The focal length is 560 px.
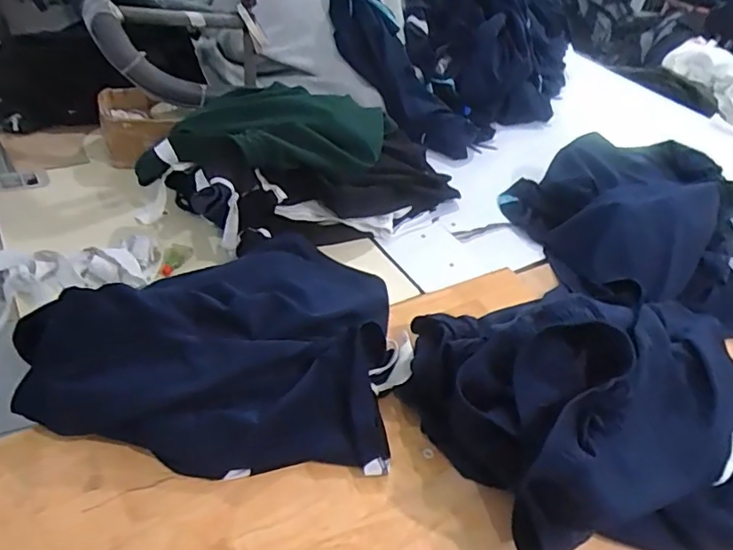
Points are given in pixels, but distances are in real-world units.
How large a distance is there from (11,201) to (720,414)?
41.10 inches

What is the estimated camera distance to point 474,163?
122.5 centimetres

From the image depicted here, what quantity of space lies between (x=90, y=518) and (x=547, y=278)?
0.753m

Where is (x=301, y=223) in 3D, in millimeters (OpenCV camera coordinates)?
(-105, -83, 894)

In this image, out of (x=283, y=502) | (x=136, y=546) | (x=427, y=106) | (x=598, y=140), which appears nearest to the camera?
(x=136, y=546)

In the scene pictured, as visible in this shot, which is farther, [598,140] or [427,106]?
[427,106]

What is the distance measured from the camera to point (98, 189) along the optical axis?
0.916m

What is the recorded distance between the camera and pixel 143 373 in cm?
59.2

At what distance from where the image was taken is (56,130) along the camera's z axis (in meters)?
1.006

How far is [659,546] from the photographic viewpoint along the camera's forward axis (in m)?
0.586

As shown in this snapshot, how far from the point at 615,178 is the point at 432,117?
1.350ft

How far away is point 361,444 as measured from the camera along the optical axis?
60.5 centimetres

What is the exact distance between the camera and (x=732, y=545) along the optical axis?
0.585m

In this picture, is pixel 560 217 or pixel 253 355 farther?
pixel 560 217

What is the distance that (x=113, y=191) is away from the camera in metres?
0.917

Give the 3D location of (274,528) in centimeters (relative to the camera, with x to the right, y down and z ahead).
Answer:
(-9.1, 25.2, 55.3)

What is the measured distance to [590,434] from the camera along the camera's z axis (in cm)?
55.5

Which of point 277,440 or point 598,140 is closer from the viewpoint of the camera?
point 277,440

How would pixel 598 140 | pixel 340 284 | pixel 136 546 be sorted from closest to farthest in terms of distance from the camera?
pixel 136 546 → pixel 340 284 → pixel 598 140

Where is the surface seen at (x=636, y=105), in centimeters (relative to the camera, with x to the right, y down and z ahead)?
(80.5, -50.6, 165.8)

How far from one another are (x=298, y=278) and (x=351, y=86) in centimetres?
52.8

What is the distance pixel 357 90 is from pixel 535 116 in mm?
583

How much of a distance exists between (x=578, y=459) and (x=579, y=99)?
139.8cm
